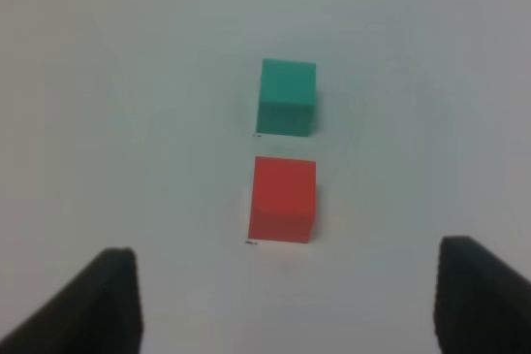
how wide the red block at pixel x=284, y=181 is?
a. 4.0 cm
b. 2.4 cm
a
Could you tell me the width of the teal cube at pixel x=286, y=109?
a. 6.9 cm
b. 3.9 cm
c. 2.2 cm
b
What's the range from the camera to the teal cube at pixel x=286, y=109?
a. 41.7 cm
b. 29.0 cm
c. 60.1 cm
a
